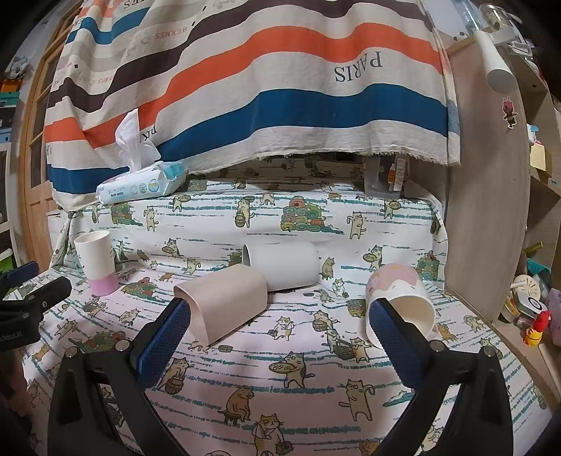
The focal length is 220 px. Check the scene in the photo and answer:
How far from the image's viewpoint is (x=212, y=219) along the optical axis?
368mm

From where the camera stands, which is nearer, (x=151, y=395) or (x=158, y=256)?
(x=151, y=395)

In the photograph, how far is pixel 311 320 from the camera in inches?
10.57

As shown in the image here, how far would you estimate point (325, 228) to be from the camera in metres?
0.37

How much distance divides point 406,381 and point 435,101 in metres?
0.41

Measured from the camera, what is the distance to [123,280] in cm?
34.2

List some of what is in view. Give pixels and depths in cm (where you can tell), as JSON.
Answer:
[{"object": "baby wipes pack", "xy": [142, 184], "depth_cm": 35.6}, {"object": "pink-patterned cup", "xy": [400, 305]}, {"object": "beige square cup", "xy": [224, 303], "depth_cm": 22.4}, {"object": "wooden panel", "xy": [487, 210]}, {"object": "white mug", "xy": [282, 265], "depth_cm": 31.3}]

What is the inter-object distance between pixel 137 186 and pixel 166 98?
8.35 inches

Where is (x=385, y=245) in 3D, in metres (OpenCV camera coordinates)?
(0.200, 0.018, 0.375)

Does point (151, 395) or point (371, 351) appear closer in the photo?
point (151, 395)

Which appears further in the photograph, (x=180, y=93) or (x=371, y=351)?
(x=180, y=93)

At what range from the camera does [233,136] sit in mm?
375

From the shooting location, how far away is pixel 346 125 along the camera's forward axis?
0.34m

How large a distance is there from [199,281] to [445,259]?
441 millimetres

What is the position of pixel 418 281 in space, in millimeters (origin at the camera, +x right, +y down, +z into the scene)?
(157, 52, 205)

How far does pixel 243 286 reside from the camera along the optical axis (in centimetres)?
25.1

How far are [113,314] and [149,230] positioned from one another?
18.9cm

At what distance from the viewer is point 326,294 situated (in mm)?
344
